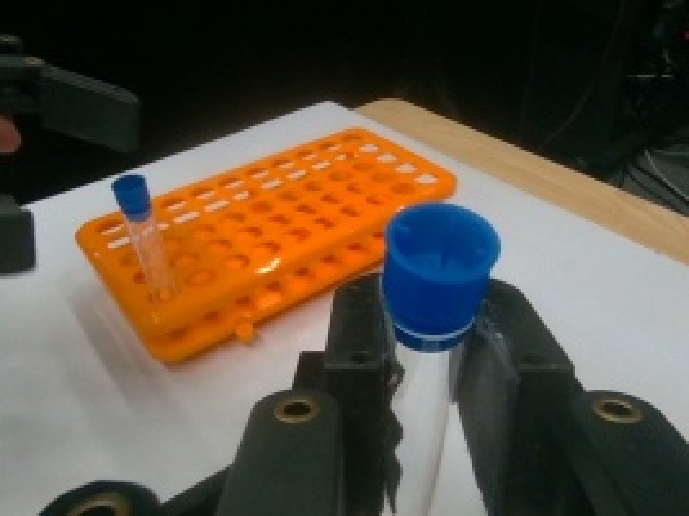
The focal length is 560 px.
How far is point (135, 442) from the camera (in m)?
0.30
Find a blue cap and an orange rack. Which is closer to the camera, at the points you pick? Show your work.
Blue cap: pixel (437, 287), depth: about 7.0 cm
Orange rack: pixel (298, 230), depth: about 36.3 cm
Compare the depths: 7.0 < 36.3
Closer to the camera: blue cap
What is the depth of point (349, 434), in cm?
7.7
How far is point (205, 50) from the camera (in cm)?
119.5
